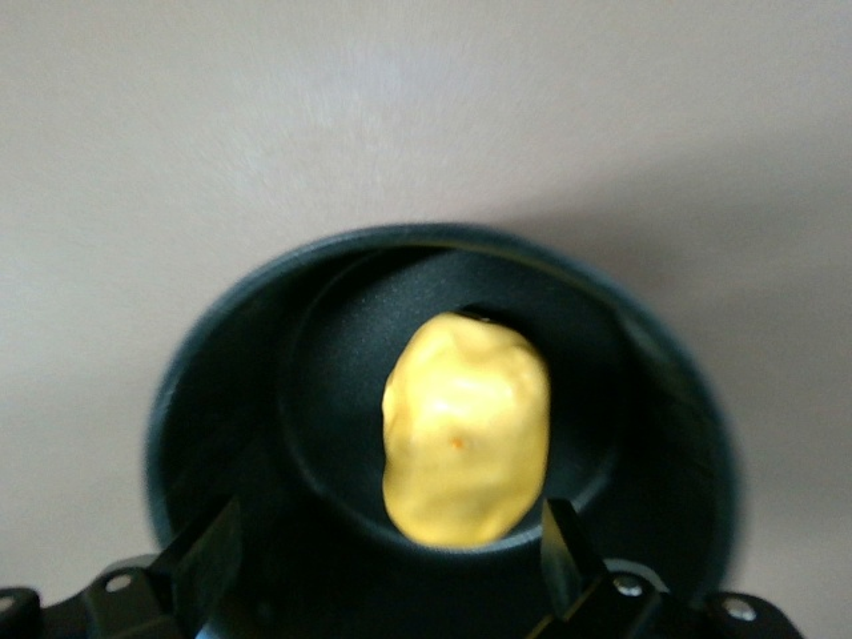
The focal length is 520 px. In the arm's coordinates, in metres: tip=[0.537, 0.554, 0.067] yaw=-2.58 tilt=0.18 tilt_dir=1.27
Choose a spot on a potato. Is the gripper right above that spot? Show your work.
Potato: at (466, 429)
Where the gripper would land: (409, 467)
Error right in the image ≈ 0.021 m
Error up in the image ≈ 0.016 m
Image right, in the arm's axes = (cos(yaw), sin(yaw)) = (cos(-2.58), sin(-2.58)) = (-0.846, -0.533)
Image up, in the arm's axes = (-sin(yaw), cos(yaw)) = (0.533, -0.846)
Move = error right × image right + error up × image up = 0.021 × (-0.846, -0.533) + 0.016 × (0.533, -0.846) = (-0.009, -0.025) m
Goal = tip + move = (0.537, 0.554) + (-0.009, -0.025) = (0.528, 0.529) m
Length of the move = √((-0.009)² + (-0.025)²) = 0.027 m
Lined up (within 0.02 m)? 0.027 ≥ 0.02, so no
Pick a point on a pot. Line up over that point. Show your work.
Pot: at (333, 386)
Where the gripper would land: (409, 467)
Error right in the image ≈ -0.041 m
Error up in the image ≈ 0.015 m
Image right, in the arm's axes = (cos(yaw), sin(yaw)) = (cos(-2.58), sin(-2.58)) = (-0.846, -0.533)
Image up, in the arm's axes = (-sin(yaw), cos(yaw)) = (0.533, -0.846)
Move = error right × image right + error up × image up = -0.041 × (-0.846, -0.533) + 0.015 × (0.533, -0.846) = (0.043, 0.009) m
Goal = tip + move = (0.537, 0.554) + (0.043, 0.009) = (0.580, 0.563) m
Length of the move = √(0.043² + 0.009²) = 0.044 m
Lined up to begin with (within 0.02 m)? 0.044 ≥ 0.02, so no
